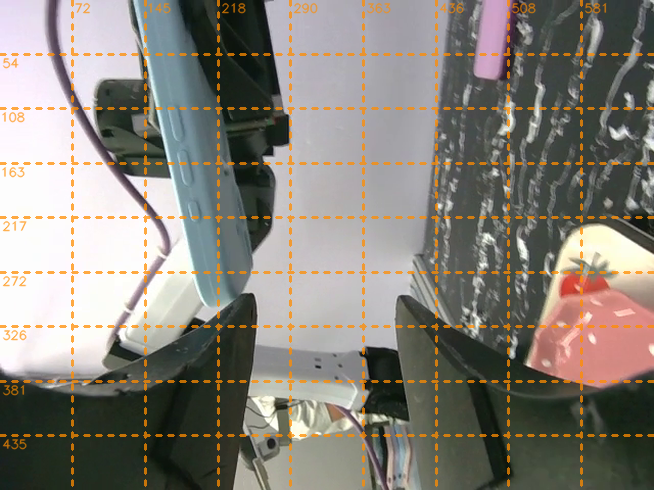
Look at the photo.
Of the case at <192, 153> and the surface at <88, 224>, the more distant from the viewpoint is the surface at <88, 224>.
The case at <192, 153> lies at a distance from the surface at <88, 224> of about 74.9 cm.
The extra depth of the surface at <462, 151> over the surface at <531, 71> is 17.3 cm.
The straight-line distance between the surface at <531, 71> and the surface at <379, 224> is 43.5 cm.
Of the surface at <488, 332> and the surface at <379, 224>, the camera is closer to the surface at <488, 332>.
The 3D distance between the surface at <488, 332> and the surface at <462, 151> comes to 24.4 cm.
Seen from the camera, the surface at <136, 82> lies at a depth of 28.4 cm.
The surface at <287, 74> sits 64.8 cm from the camera.
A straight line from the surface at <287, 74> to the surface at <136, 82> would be 40.6 cm long.
